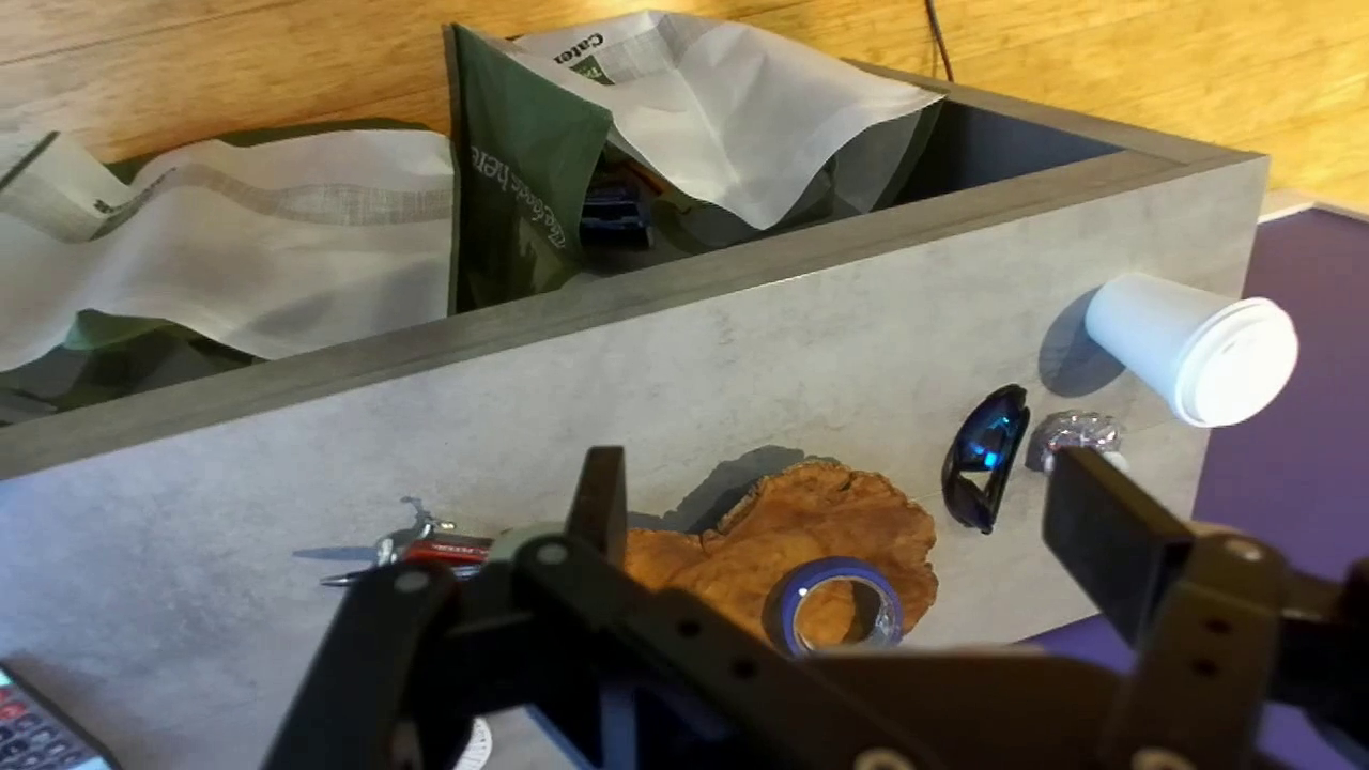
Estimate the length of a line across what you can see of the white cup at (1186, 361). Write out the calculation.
Real size: about 8.6 cm
Opposite edges: (1176, 414), (1200, 290)
Size in the image = sqrt((1200 - 1176)^2 + (414 - 290)^2) = 126 px
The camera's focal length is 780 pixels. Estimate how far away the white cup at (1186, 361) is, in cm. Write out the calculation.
Distance from the camera = focal length * real size / size in the image = 780 * 8.6 / 126 = 53.2 cm
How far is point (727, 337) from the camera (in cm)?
53.8
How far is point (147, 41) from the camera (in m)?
1.015
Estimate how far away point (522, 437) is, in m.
0.534
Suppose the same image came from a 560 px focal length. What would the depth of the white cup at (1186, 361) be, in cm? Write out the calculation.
Distance from the camera = focal length * real size / size in the image = 560 * 8.6 / 126 = 38.2 cm
